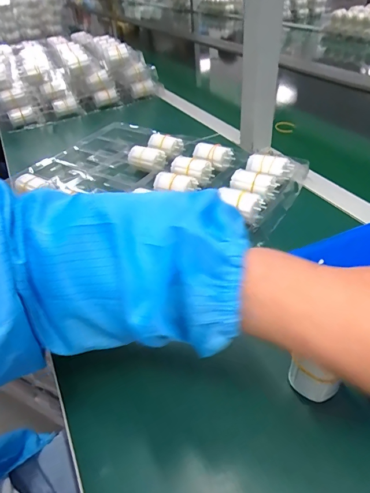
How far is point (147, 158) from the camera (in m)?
0.559
